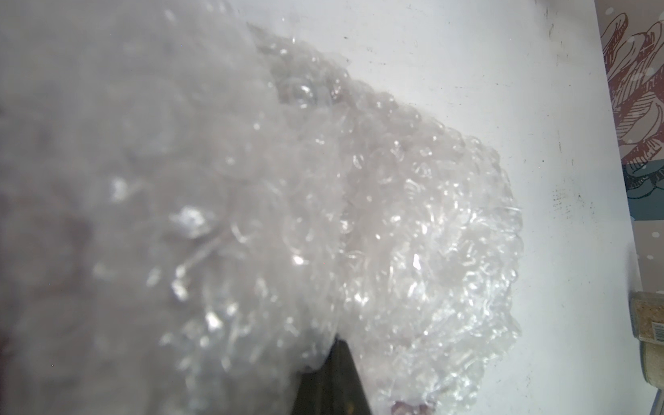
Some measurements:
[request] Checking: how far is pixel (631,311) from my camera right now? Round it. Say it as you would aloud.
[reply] thirty-six centimetres
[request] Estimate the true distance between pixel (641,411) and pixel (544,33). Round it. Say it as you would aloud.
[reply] forty-four centimetres
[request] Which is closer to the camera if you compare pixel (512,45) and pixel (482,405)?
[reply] pixel (482,405)
